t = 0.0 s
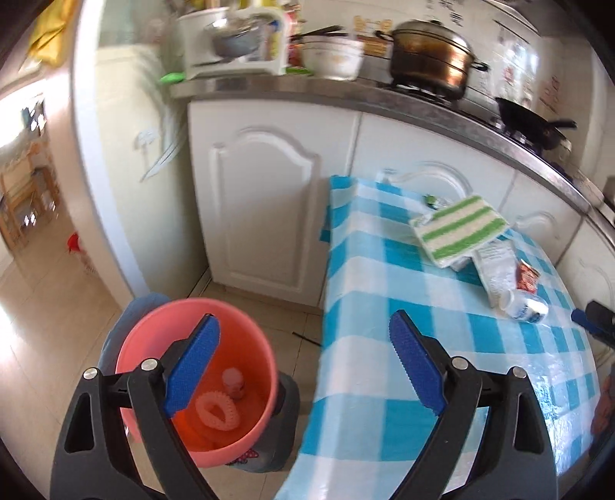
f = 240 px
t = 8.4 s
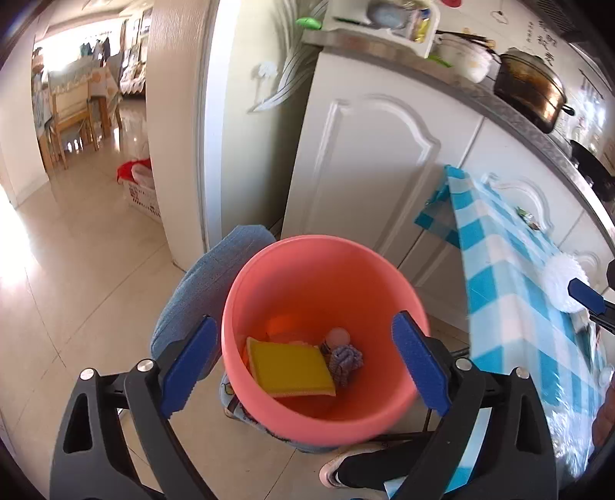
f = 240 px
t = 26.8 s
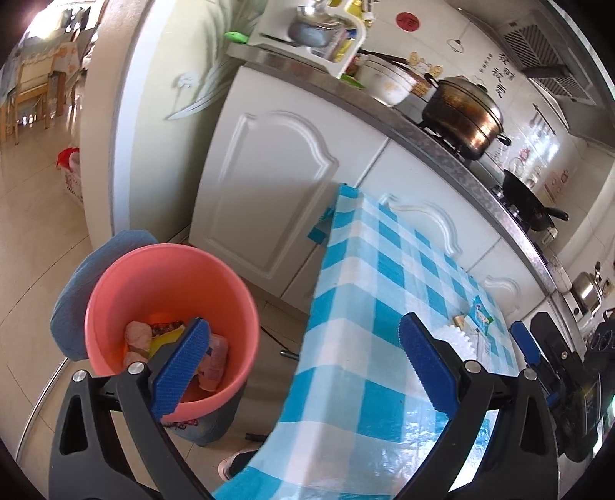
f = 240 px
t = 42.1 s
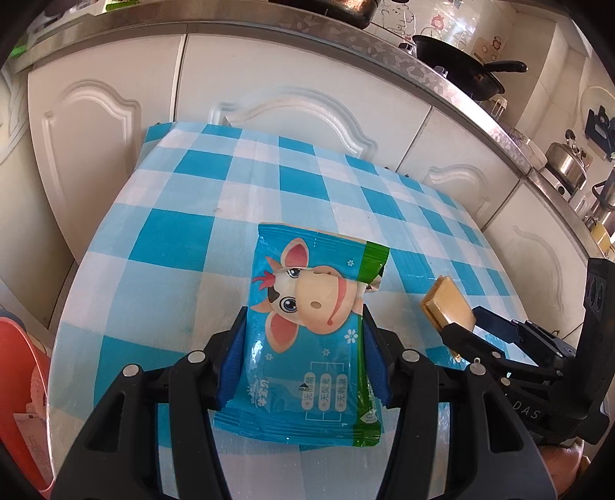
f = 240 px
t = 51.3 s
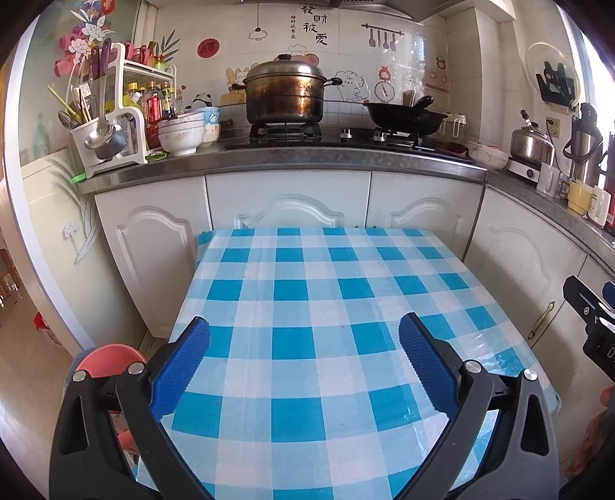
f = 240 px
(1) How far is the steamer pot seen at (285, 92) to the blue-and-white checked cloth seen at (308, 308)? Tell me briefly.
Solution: About 22.7 in.
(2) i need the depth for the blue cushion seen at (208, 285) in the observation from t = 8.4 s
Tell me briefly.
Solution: Maybe 9.9 in.
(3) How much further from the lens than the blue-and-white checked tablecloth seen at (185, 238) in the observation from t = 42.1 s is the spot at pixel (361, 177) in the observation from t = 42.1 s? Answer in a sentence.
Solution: It's 6.7 in farther away.
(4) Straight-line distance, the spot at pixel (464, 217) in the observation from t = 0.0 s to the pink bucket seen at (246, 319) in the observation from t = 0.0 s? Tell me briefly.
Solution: Just about 13.0 in.
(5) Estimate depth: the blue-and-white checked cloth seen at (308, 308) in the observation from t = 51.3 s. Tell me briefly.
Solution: 14.1 in, roughly.
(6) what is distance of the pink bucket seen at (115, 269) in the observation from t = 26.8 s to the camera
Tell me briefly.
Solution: Approximately 8.7 in.
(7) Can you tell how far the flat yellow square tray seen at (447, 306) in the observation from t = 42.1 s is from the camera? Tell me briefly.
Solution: Maybe 6.2 in.
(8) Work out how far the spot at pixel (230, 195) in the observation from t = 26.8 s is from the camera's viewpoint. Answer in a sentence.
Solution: The depth is 25.4 in.
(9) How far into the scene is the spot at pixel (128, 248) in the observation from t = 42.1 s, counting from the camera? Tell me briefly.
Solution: 5.2 in or so.
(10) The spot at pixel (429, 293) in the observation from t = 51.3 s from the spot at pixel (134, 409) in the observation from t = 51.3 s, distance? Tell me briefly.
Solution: Straight line: 17.7 in.
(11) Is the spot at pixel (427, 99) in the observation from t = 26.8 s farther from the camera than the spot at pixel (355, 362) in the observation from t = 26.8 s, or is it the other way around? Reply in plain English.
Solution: The spot at pixel (427, 99) in the observation from t = 26.8 s, I'd say.
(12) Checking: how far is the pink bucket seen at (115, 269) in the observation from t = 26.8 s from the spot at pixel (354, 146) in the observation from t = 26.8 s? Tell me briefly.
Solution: Estimated: 19.9 in.
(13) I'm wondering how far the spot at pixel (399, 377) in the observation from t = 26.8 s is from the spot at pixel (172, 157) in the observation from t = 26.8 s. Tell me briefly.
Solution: About 28.4 in.
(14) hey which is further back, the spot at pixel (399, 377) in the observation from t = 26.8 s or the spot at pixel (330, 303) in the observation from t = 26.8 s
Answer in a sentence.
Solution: I'd go with the spot at pixel (330, 303) in the observation from t = 26.8 s.
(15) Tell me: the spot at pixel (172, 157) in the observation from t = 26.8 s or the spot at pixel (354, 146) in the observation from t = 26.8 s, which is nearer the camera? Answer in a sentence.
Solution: The spot at pixel (354, 146) in the observation from t = 26.8 s is in front.
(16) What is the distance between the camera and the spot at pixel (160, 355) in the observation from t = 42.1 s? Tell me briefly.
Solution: About 4.0 in.
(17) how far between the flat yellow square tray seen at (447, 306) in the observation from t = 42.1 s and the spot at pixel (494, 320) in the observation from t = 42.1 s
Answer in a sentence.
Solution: I'd say 2.5 in.
